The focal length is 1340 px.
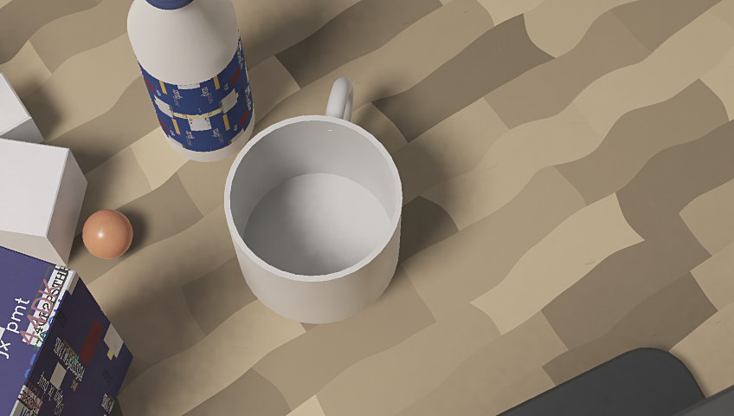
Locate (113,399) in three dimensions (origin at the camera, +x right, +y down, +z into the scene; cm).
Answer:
(-13.5, 10.2, 71.6)

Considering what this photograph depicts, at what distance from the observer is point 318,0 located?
805 mm

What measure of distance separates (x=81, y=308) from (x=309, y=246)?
0.553ft

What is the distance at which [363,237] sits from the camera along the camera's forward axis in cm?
74.7

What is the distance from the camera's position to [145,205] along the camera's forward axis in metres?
0.759

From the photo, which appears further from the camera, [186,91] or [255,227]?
[255,227]

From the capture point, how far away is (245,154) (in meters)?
0.687

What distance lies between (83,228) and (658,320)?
12.56 inches

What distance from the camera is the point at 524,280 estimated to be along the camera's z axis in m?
0.743

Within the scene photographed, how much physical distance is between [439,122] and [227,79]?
0.145 meters

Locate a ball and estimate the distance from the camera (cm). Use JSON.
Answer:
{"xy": [107, 234], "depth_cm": 72.5}

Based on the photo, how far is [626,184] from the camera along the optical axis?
76.3 cm

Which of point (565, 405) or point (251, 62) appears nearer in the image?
point (565, 405)

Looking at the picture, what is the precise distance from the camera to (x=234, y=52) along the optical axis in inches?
26.68

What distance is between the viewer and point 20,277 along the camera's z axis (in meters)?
0.584

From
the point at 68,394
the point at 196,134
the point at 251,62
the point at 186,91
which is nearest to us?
the point at 68,394

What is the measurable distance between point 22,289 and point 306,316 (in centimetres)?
18.4

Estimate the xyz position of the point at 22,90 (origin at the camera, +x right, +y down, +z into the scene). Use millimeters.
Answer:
(-202, -69, 784)
